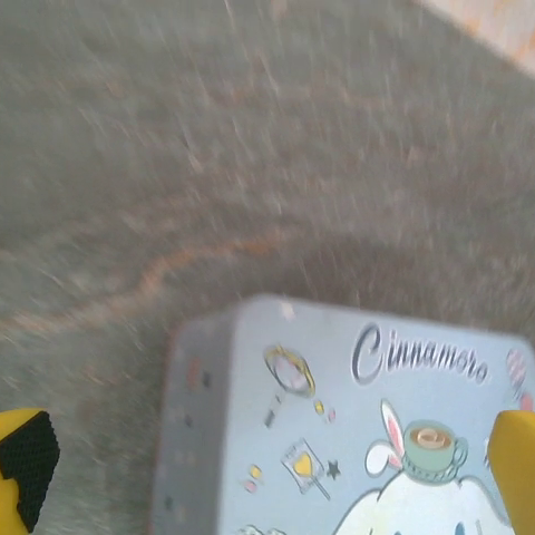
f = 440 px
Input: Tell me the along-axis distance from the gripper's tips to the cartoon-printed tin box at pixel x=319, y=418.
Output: 4.4 cm in the pointing direction.
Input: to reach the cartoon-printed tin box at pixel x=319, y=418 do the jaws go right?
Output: Yes.
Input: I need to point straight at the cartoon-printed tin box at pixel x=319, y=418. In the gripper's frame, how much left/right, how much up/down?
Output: Move 1.7 cm right and 3.9 cm down.
